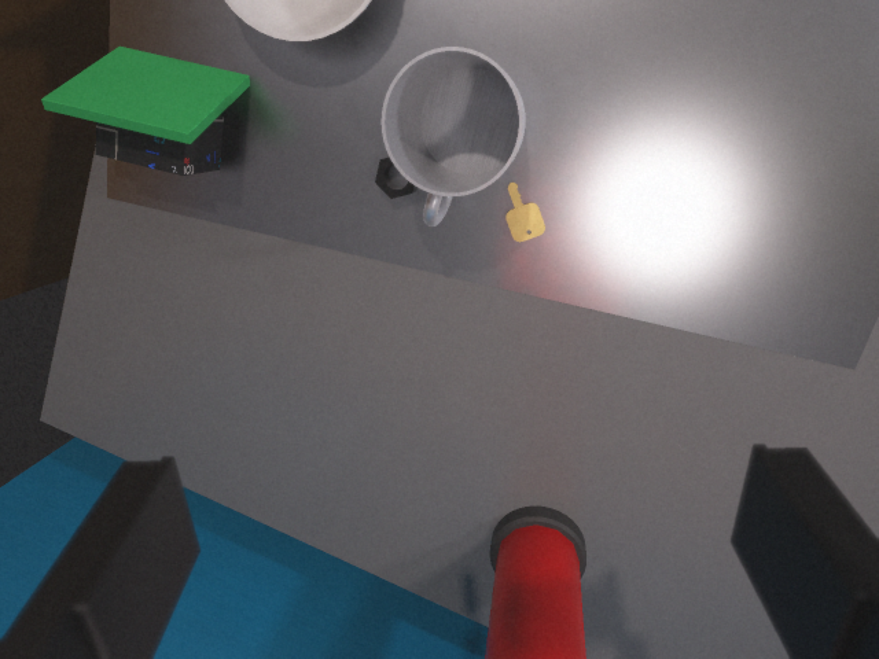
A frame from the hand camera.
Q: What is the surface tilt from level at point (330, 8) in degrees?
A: 41
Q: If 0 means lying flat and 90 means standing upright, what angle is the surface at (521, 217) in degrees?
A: 0
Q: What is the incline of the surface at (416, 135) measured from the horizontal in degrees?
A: 86
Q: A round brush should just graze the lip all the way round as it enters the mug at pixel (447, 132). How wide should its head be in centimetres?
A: 9
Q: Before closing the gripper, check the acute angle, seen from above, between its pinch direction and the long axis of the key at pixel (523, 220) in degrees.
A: 70
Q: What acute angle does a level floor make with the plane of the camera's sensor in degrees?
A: 20
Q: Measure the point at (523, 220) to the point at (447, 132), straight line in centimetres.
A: 9
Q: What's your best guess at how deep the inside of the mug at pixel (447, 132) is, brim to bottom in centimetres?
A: 11
